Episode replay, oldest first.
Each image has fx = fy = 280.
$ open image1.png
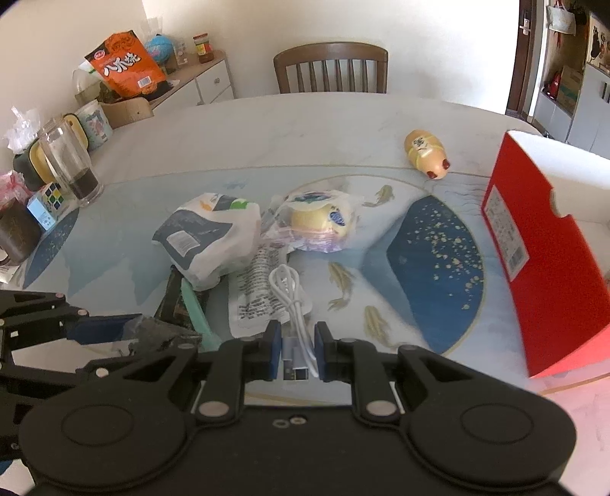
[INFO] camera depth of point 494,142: 383 millimeters
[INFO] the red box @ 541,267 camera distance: 170 millimeters
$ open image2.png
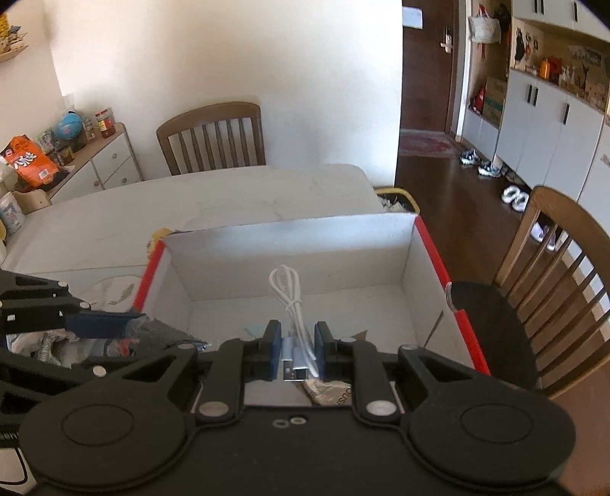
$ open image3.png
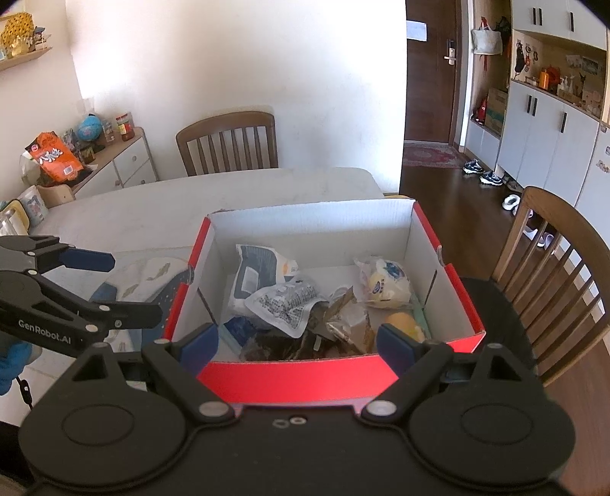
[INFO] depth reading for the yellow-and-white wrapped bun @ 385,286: 324 millimeters
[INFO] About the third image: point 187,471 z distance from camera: 37 millimeters
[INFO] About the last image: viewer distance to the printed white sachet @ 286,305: 303 millimeters
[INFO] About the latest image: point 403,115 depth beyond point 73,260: 962 millimeters
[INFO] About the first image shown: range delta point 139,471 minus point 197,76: -794 millimeters
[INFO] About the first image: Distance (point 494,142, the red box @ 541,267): 337 millimeters
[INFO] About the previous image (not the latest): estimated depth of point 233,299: 353 millimeters
